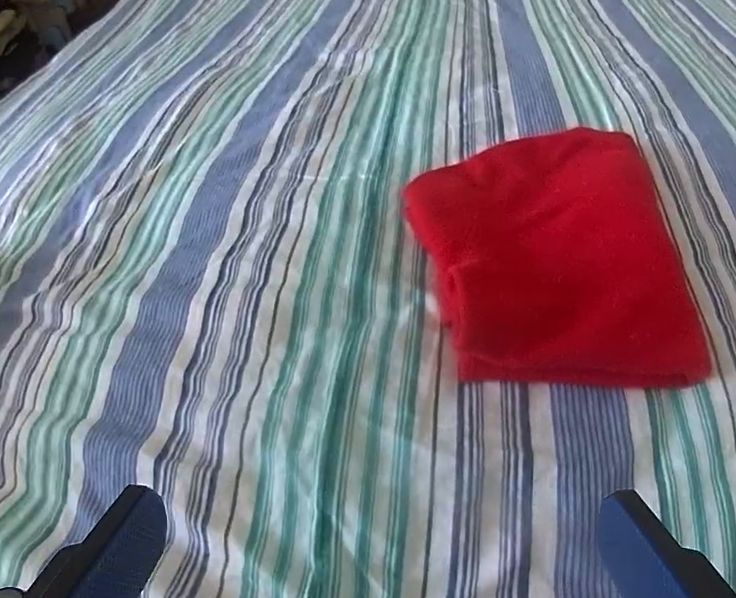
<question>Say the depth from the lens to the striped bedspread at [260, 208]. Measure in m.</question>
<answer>~0.446 meters</answer>
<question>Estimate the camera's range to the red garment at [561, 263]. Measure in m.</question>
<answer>~0.337 meters</answer>
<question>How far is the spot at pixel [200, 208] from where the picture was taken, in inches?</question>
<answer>~18.2 inches</answer>
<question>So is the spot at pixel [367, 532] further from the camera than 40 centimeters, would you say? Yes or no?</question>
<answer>No</answer>
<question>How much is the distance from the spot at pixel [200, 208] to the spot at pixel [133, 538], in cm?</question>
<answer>~41.3 centimeters</answer>
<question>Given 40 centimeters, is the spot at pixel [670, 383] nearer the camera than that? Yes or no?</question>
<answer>Yes</answer>
